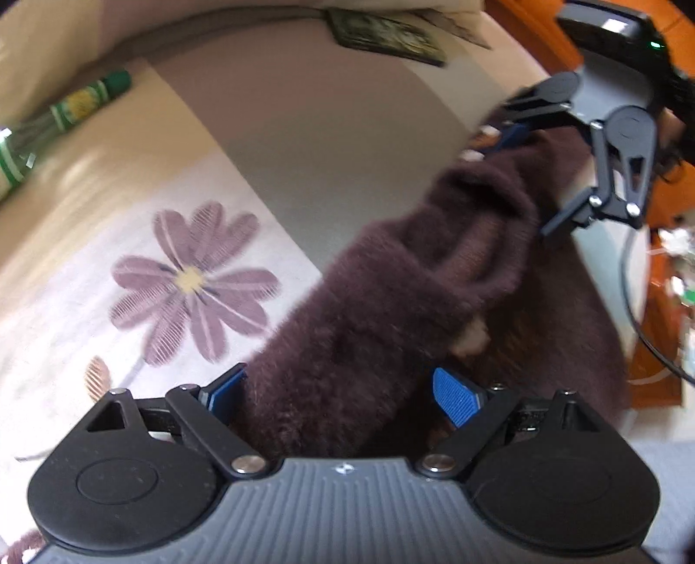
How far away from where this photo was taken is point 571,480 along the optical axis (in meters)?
0.046

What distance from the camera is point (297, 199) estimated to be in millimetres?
183

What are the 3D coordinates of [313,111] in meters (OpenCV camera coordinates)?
(-0.024, -0.127, 0.203)

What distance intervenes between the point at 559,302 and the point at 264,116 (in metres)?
0.289

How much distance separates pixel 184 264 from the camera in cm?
15.4

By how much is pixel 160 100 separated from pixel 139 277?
13.5cm

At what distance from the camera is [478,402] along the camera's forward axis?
9.2 centimetres

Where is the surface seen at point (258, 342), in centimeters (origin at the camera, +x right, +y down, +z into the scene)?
(-4.6, 2.6, 15.9)

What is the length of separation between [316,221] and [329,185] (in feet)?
0.085

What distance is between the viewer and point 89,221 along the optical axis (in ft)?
0.464

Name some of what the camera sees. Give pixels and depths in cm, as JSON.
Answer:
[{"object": "dark green patterned flat case", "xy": [386, 37], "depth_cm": 26.0}]

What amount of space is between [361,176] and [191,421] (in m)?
0.175

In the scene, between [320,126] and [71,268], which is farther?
[320,126]

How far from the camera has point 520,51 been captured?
0.409m

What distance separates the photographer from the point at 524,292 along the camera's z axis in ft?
0.770

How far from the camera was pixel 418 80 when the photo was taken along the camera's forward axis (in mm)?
256

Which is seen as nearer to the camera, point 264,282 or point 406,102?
point 264,282

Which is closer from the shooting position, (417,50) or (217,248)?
(217,248)
